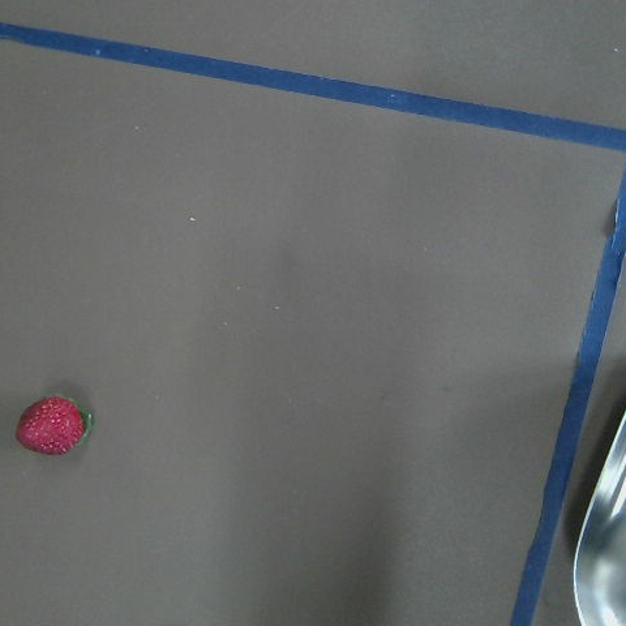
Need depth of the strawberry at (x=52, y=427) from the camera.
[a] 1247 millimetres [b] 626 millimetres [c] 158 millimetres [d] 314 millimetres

[d]

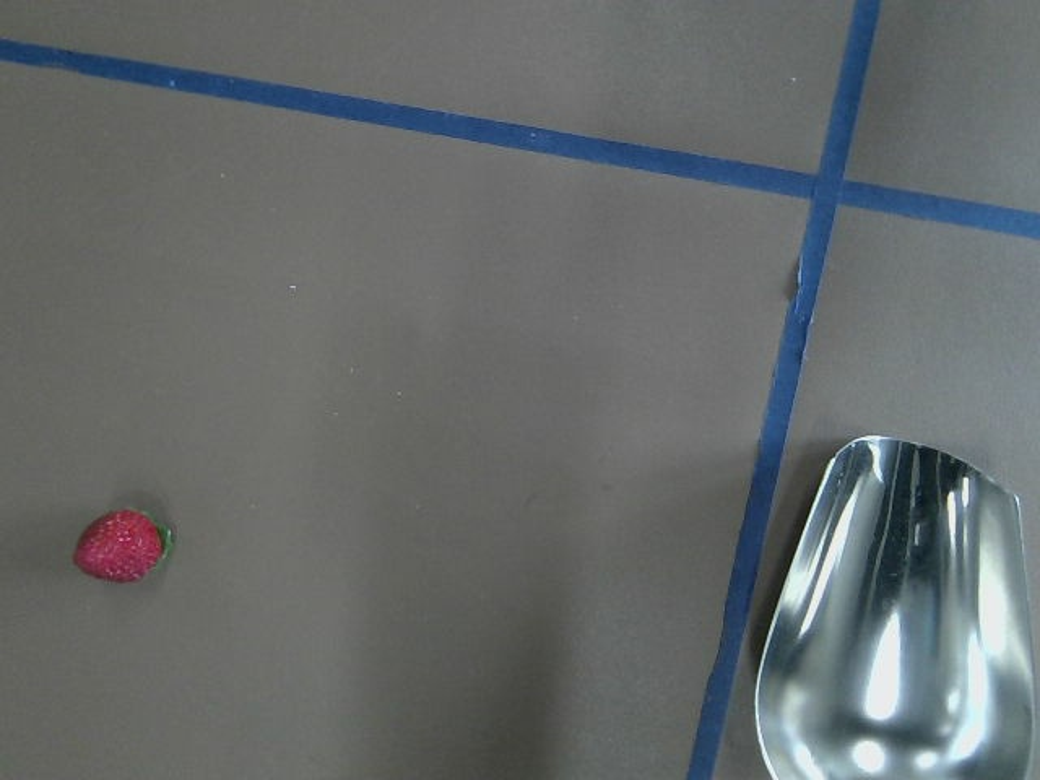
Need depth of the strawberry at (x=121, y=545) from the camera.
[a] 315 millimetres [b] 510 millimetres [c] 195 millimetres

[a]

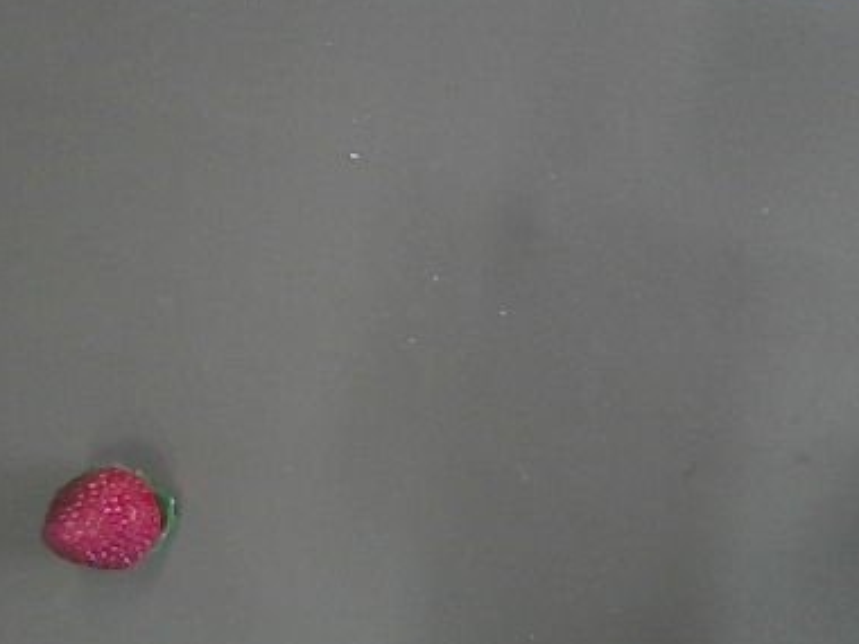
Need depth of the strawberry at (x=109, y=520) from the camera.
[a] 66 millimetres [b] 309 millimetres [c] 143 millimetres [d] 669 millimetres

[b]

